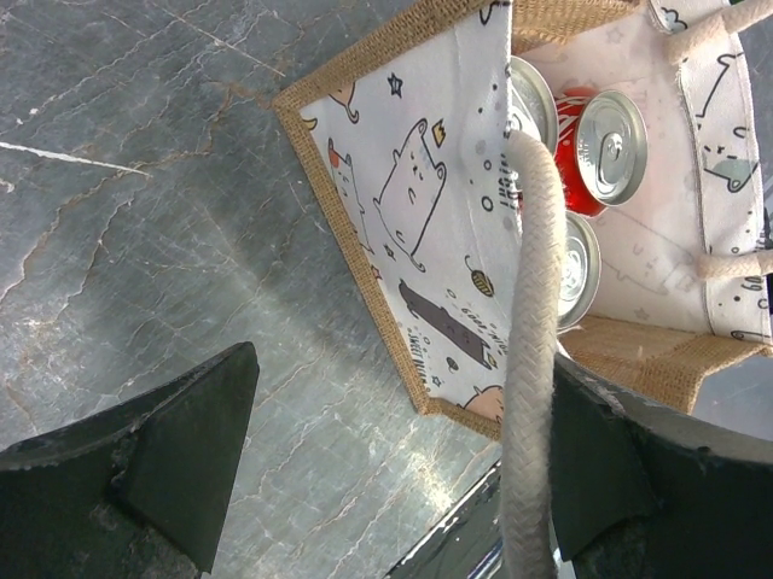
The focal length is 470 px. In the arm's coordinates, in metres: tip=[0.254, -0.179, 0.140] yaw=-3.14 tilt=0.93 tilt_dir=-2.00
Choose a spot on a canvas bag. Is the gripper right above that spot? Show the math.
Canvas bag: pixel (667, 368)
Going straight down, the gripper lands at: (274, 310)
Error right in the picture ≈ 0.150 m
Error up in the picture ≈ -0.024 m
Picture right, in the arm's axes = (cos(yaw), sin(yaw)) = (cos(-3.14), sin(-3.14)) = (-1.000, -0.002)
Picture up, in the arm's axes = (-sin(yaw), cos(yaw)) = (0.002, -1.000)
Move = error right * picture right + error up * picture up = 0.150 * (-1.000, -0.002) + (-0.024) * (0.002, -1.000) = (-0.150, 0.024) m
Target = tip + move = (0.254, -0.179) + (-0.150, 0.024) = (0.104, -0.155) m
Length of the move = sqrt((-0.150)^2 + 0.024^2) = 0.152 m
Lined up (within 0.02 m)? 0.152 >= 0.02, so no
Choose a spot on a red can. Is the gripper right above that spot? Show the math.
Red can: pixel (602, 133)
Going straight down, the gripper lands at: (274, 310)
Error right in the picture ≈ 0.121 m
Error up in the picture ≈ 0.086 m
Picture right, in the arm's axes = (cos(yaw), sin(yaw)) = (cos(-3.14), sin(-3.14)) = (-1.000, -0.002)
Picture up, in the arm's axes = (-sin(yaw), cos(yaw)) = (0.002, -1.000)
Move = error right * picture right + error up * picture up = 0.121 * (-1.000, -0.002) + 0.086 * (0.002, -1.000) = (-0.121, -0.086) m
Target = tip + move = (0.254, -0.179) + (-0.121, -0.086) = (0.133, -0.265) m
Length of the move = sqrt((-0.121)^2 + (-0.086)^2) = 0.148 m
Lined up (within 0.02 m)? 0.148 >= 0.02, so no
